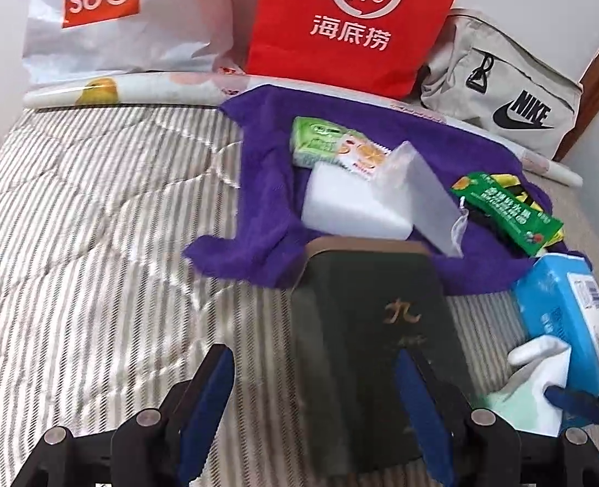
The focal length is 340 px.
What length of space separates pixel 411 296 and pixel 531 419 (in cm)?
13.4

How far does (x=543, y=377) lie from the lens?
0.583 feet

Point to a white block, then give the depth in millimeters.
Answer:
(353, 208), 237 millimeters

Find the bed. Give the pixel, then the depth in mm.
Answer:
[63,235], 208 mm

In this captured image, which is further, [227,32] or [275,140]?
[227,32]

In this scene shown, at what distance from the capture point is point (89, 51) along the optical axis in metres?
0.253

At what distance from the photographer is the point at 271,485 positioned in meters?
0.148

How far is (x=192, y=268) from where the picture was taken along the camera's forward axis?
0.220 metres

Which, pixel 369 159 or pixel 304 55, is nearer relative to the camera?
pixel 369 159

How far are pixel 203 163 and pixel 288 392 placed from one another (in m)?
0.202

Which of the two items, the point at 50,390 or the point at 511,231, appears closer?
the point at 50,390

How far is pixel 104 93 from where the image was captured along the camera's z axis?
282mm

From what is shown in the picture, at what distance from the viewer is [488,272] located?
24.4 cm

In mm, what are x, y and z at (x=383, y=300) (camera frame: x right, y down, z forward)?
(42, 28, 163)

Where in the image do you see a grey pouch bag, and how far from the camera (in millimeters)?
[502, 102], 402 millimeters

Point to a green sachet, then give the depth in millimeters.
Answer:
[508, 212], 296 millimeters

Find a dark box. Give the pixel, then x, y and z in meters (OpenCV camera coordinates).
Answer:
(370, 355), at (0.032, 0.050, 0.144)

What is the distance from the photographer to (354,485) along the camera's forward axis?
15.6cm

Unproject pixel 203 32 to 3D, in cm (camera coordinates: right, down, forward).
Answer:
(-10.4, -22.4, 29.7)

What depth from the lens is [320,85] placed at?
0.346m

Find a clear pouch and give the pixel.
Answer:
(425, 196)

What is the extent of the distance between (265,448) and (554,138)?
622mm

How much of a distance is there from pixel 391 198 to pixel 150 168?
0.201m
